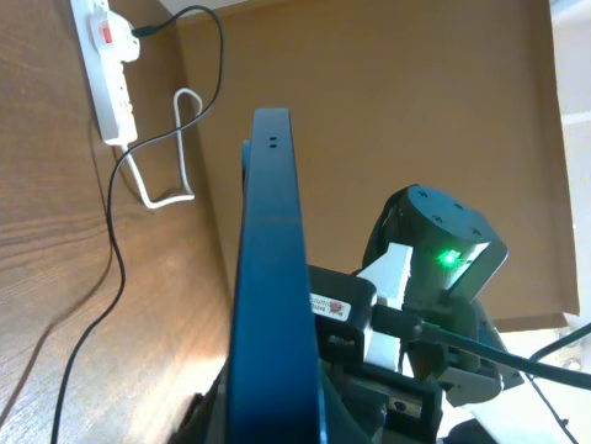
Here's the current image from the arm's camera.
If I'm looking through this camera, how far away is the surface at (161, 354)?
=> 55.4 centimetres
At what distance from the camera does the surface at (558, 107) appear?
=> 85.5 centimetres
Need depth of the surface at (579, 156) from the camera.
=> 205.3 centimetres
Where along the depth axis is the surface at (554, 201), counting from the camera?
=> 88.7 centimetres
